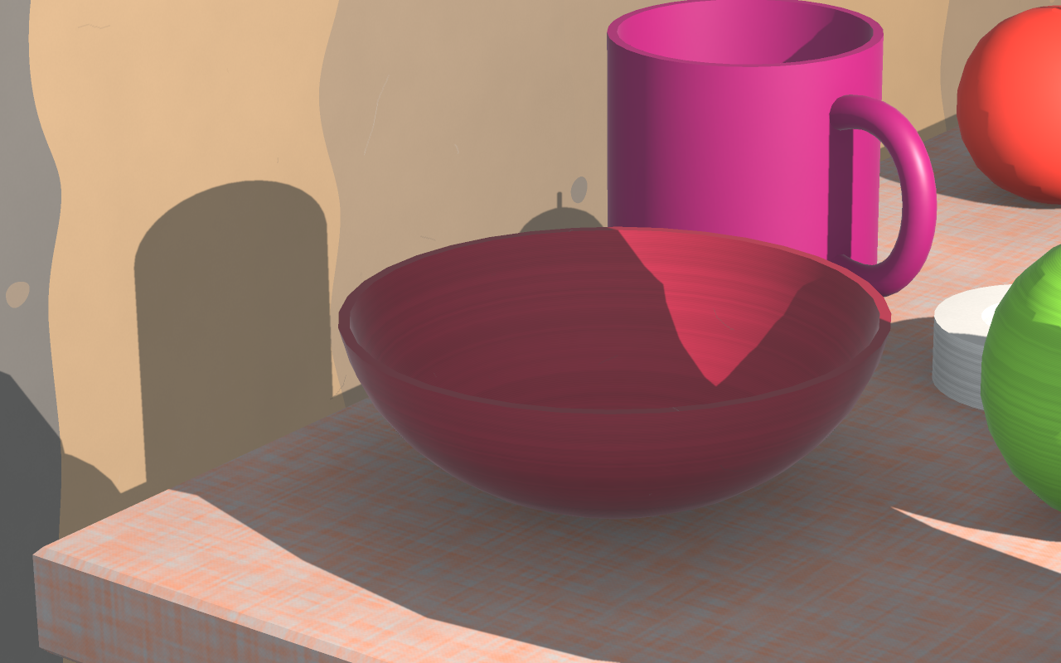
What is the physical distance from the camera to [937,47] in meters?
1.604

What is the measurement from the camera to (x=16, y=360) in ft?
3.646

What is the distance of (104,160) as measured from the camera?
1127 mm

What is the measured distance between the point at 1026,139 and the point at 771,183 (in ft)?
0.487

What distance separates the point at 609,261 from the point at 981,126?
198 millimetres

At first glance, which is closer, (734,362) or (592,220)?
(734,362)

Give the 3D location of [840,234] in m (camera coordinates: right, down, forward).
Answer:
(0.091, -0.029, 0.926)

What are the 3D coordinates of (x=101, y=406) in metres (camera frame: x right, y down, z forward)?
(-0.158, 0.028, 1.152)

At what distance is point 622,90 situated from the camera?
0.925 meters

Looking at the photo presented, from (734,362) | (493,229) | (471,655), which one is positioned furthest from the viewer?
(493,229)

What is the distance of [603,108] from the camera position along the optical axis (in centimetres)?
137.4

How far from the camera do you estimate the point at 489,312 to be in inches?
34.69

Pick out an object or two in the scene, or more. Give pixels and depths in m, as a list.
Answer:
- mug [763, 131]: 0.905 m

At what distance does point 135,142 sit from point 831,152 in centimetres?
32.2

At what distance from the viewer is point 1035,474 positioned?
78.3cm

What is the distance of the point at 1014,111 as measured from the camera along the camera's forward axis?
1024mm

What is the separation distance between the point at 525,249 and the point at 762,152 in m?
0.077

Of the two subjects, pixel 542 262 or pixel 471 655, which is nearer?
pixel 471 655
